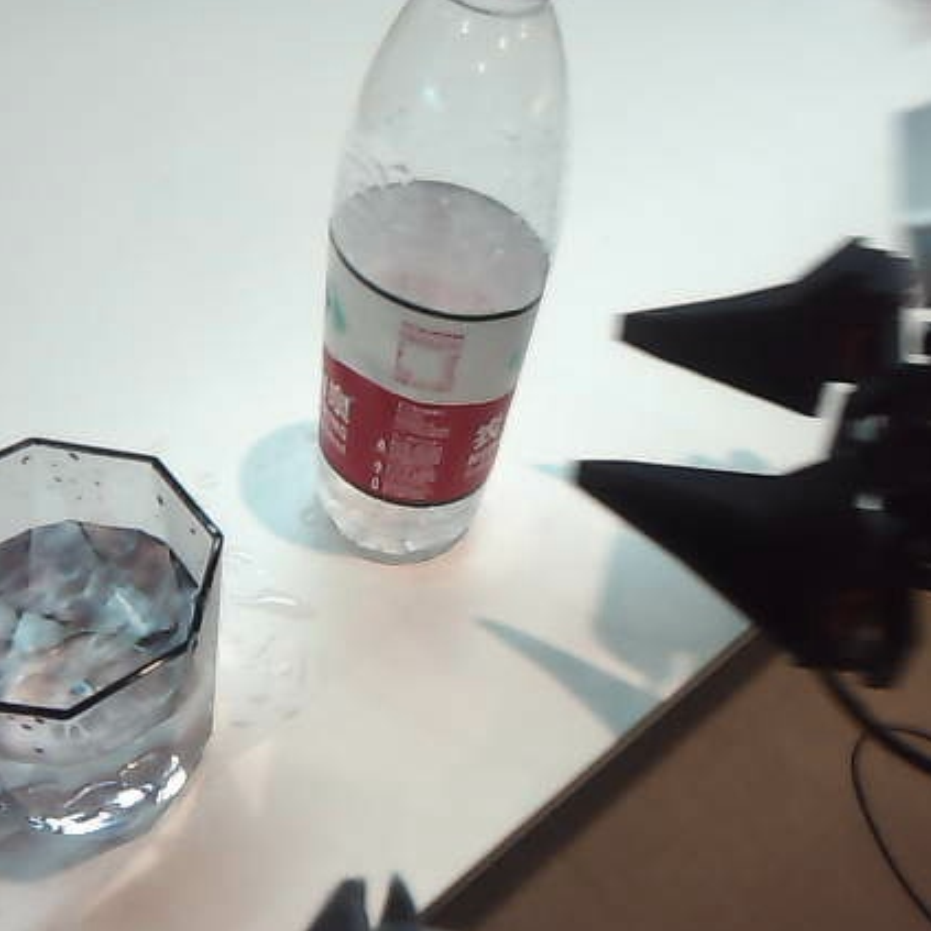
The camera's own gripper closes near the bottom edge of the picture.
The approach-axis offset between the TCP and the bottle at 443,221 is 21.0 centimeters.
